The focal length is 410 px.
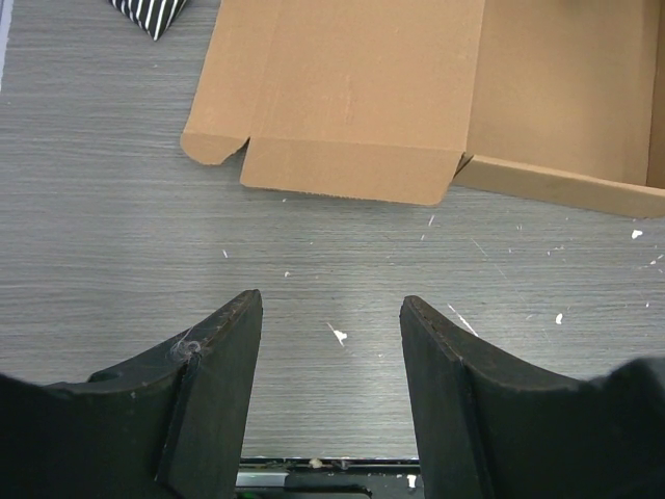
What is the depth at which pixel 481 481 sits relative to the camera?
0.239 ft

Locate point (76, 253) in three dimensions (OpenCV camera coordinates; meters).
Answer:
(-0.224, 0.001, 0.353)

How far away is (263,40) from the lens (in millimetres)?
350

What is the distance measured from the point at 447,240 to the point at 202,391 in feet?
0.991

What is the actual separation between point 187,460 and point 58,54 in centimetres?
44.4

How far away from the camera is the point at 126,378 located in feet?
0.237

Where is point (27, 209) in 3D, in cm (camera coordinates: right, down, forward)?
(-27.2, -3.7, 35.8)

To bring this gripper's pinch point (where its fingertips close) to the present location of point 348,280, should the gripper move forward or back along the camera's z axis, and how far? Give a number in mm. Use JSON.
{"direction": "forward", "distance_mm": 201}

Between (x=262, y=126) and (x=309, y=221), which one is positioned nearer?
(x=262, y=126)

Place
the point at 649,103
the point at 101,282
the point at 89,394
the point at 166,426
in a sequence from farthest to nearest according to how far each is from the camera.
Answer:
1. the point at 649,103
2. the point at 101,282
3. the point at 166,426
4. the point at 89,394

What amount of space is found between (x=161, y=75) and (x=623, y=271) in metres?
0.455

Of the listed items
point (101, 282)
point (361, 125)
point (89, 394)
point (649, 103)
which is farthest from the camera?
point (649, 103)

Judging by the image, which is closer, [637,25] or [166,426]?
[166,426]

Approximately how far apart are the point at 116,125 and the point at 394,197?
264mm

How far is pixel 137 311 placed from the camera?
1.134 ft

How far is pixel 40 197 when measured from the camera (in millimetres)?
360

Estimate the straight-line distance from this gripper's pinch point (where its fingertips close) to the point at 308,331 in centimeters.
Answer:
20.2

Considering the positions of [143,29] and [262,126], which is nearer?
[262,126]

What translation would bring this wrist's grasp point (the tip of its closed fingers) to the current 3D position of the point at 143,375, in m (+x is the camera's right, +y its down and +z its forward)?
(-0.033, 0.006, -0.075)

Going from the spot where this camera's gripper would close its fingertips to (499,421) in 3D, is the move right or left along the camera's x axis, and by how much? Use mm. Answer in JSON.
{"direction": "right", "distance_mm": 27}

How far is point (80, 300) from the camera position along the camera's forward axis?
1.137 ft

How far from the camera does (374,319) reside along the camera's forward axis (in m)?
0.346

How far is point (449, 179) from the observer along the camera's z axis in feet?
0.989

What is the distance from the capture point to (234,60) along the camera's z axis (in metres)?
0.348

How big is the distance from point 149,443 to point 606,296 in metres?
0.391

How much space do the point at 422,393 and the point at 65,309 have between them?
1.130 feet

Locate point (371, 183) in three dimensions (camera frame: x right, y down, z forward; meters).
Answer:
(0.029, -0.051, 0.307)
